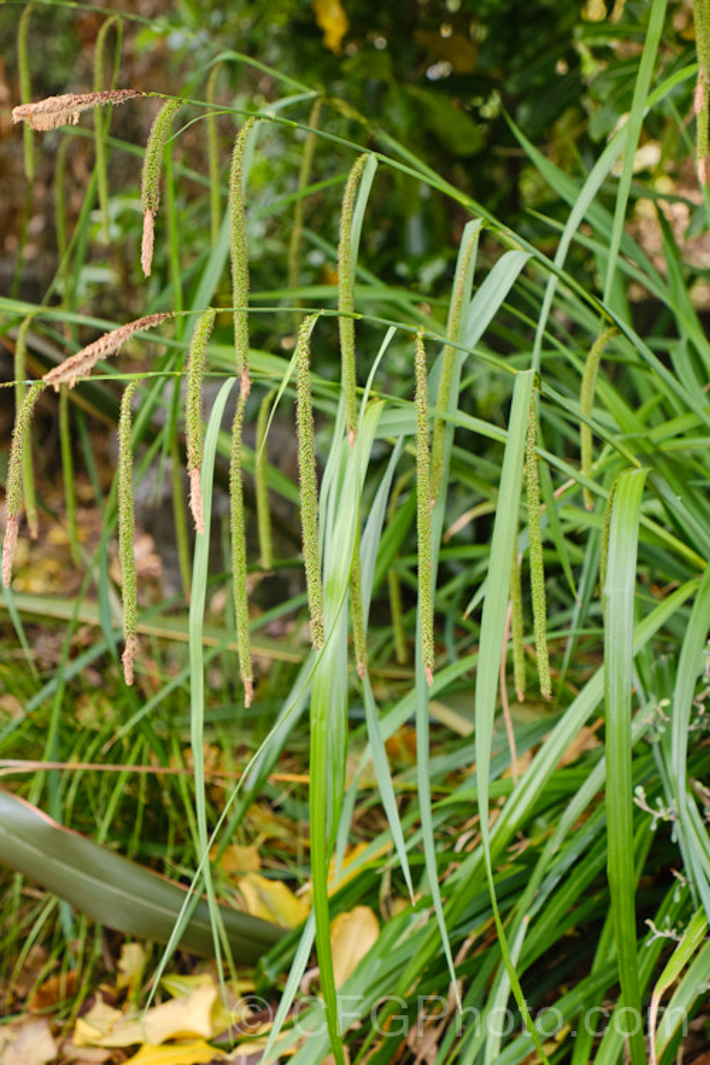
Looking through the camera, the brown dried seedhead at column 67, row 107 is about 22.5 inches away.
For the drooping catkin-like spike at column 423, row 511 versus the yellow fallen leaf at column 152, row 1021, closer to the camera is the drooping catkin-like spike.
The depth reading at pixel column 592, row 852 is 31.0 inches.
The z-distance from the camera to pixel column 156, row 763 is 41.0 inches.
